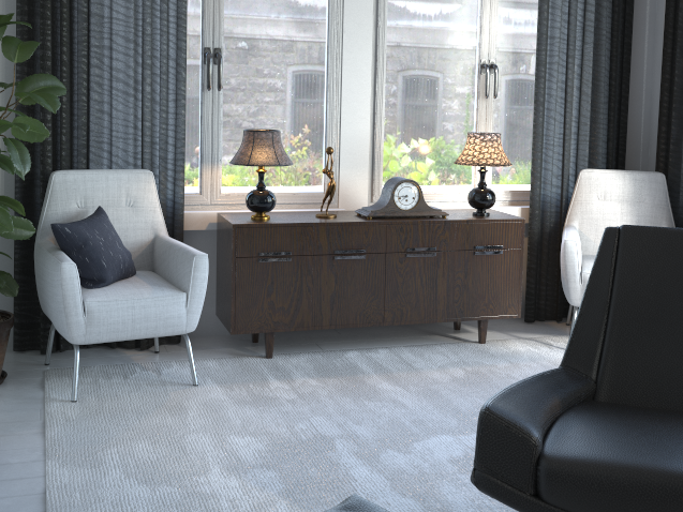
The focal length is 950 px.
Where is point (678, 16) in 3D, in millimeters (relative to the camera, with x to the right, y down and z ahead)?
(1731, -1229, 4746)

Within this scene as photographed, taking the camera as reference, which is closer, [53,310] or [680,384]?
[680,384]

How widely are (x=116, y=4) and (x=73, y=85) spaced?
1.31 feet

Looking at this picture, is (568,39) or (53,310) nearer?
(53,310)

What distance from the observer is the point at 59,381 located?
152 inches

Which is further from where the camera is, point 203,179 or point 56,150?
point 203,179

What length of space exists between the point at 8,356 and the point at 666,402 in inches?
112

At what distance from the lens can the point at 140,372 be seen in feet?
13.2

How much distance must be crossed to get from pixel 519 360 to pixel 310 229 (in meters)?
1.11

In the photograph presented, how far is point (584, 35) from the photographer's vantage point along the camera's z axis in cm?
482

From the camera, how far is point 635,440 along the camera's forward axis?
2.31 metres

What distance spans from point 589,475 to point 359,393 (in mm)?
1670

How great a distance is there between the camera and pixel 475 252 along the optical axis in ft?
14.5

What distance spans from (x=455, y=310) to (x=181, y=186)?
1.38 meters

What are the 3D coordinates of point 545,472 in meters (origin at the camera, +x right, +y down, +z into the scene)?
(0.47, 0.50, 2.23)

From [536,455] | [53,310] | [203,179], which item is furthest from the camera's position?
[203,179]

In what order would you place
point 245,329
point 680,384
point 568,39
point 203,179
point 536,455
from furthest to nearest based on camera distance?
1. point 568,39
2. point 203,179
3. point 245,329
4. point 680,384
5. point 536,455

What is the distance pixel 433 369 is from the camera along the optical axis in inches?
163

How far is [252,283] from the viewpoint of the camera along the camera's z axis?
4.13 meters

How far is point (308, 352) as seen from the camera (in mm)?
4355

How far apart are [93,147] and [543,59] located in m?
2.25

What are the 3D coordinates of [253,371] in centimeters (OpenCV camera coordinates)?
(-37, 48, 406)

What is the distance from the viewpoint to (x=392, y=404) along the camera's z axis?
3.67 metres
